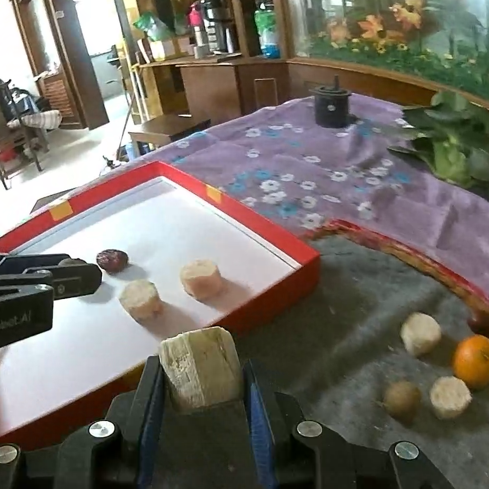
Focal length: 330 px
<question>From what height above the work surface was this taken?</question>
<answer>17.6 centimeters</answer>
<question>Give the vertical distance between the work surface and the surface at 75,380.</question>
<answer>0.0 centimeters</answer>
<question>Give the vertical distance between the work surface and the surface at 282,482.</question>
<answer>9.8 centimeters</answer>
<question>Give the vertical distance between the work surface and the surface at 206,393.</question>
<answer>7.7 centimeters</answer>
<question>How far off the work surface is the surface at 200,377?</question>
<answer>8.0 centimeters</answer>
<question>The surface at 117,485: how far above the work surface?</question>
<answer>10.3 centimeters</answer>
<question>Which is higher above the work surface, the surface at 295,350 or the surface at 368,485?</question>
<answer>the surface at 368,485</answer>
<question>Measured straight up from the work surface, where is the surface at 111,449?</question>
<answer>10.0 centimeters</answer>
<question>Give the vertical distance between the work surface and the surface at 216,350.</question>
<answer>8.2 centimeters</answer>
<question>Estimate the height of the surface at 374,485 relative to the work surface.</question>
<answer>9.4 centimeters</answer>
